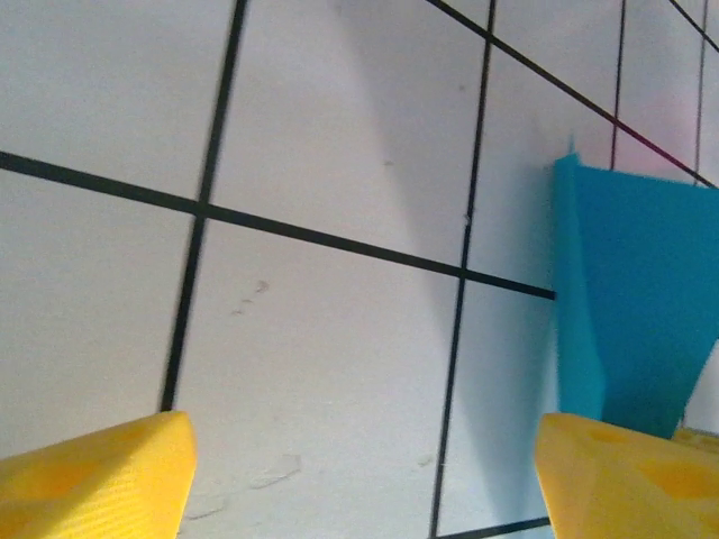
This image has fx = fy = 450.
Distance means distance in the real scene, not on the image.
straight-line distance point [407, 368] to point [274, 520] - 6.3 centimeters
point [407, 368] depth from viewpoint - 15.7 centimeters
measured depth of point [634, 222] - 19.5 centimeters
